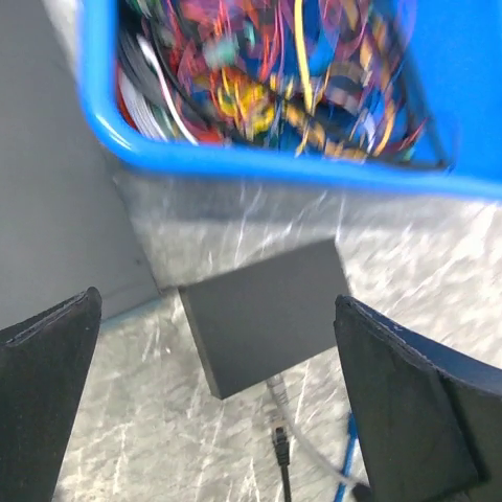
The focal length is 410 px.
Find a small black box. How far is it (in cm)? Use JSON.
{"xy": [260, 318], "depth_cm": 36.0}
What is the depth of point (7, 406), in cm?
8.9
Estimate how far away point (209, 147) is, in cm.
24.8
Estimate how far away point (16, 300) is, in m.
0.271
